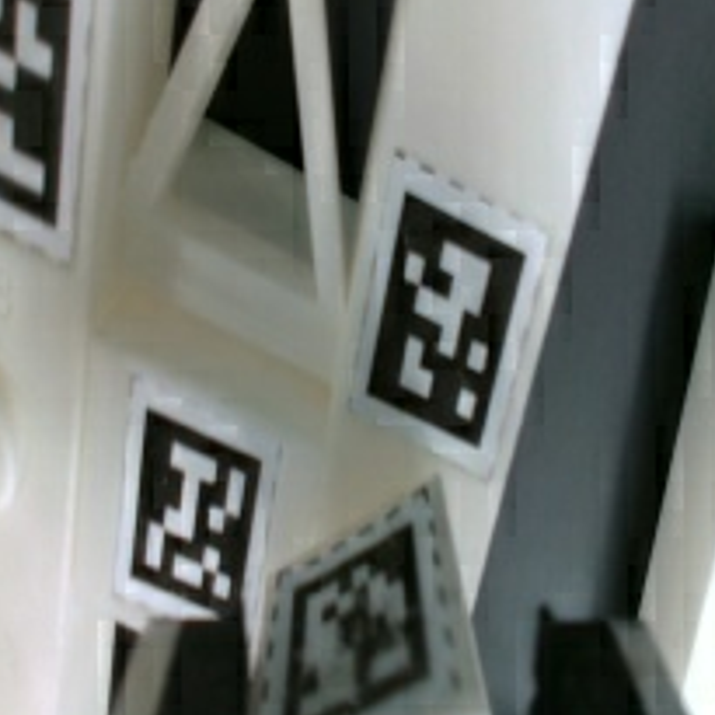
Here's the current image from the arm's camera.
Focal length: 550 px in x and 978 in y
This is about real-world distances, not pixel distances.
A straight line from the point at 169,221 to the point at 594,33 would be 0.070m long.
Looking at the point at 74,688 and the point at 646,350, the one further back is the point at 646,350.
The camera depth at the point at 169,221 is 0.096m.
Measured from the camera, the point at 287,601 is 0.082m away.
